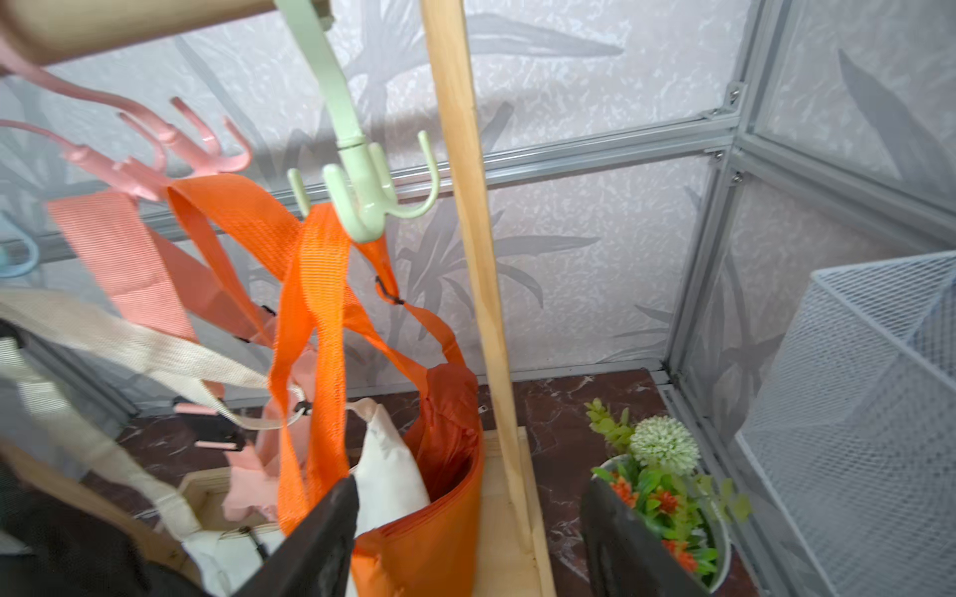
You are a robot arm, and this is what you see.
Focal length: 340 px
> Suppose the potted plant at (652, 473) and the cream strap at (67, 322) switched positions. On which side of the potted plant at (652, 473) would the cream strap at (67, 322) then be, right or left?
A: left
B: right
B
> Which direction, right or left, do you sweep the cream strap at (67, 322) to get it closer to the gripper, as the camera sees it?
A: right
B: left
A
